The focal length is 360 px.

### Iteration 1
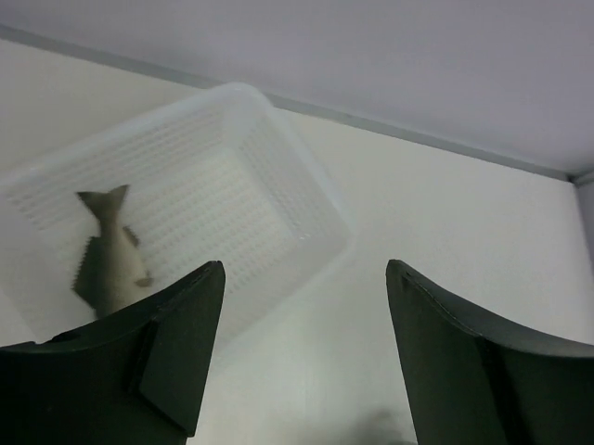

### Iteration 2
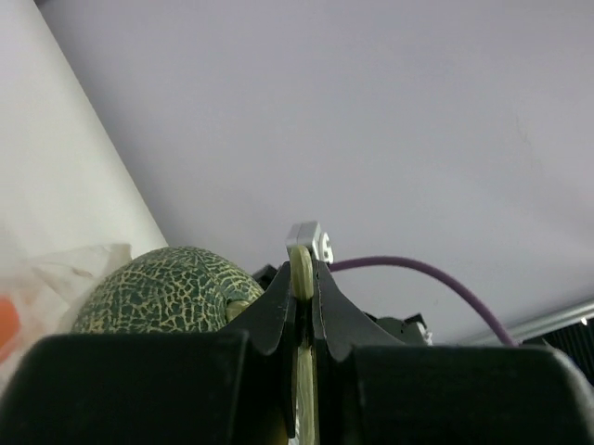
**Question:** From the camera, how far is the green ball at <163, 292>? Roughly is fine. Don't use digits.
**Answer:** seventeen centimetres

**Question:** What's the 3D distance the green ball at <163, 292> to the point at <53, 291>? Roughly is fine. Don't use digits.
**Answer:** thirty-six centimetres

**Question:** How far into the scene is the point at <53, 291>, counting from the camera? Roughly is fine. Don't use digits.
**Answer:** forty-four centimetres

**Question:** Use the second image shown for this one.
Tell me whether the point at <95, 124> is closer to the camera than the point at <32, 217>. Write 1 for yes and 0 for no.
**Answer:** 0

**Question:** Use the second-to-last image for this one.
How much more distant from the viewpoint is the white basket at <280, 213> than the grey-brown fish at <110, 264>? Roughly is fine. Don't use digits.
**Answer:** eleven centimetres

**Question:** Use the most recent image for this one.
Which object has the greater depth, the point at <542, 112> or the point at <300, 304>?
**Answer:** the point at <542, 112>

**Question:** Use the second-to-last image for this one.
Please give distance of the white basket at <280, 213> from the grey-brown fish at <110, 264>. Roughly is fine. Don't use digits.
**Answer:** twenty-two centimetres

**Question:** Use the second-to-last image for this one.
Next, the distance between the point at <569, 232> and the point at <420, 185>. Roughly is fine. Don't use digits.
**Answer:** thirty-six centimetres

